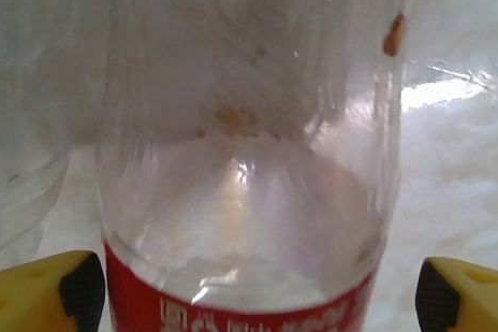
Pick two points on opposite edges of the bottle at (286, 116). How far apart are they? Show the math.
Actual size ≈ 8.6 cm
Endpoints: (103, 111), (398, 120)
Apparent size = √((398 − 103)² + (120 − 111)²) = 295 px
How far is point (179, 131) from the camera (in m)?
0.12
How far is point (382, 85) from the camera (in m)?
0.12
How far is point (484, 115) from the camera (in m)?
0.13
